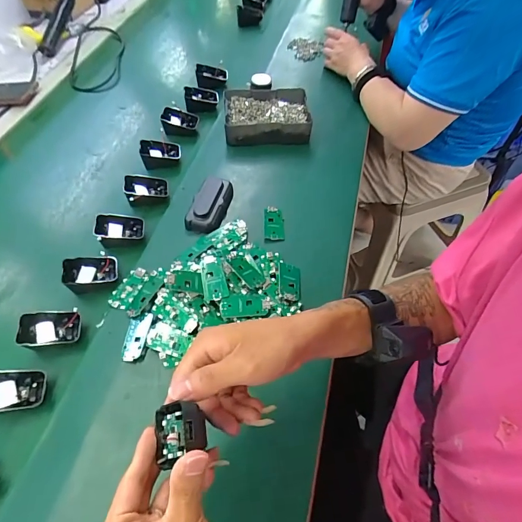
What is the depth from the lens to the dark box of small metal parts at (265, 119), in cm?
69.5
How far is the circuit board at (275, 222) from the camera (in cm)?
56.5
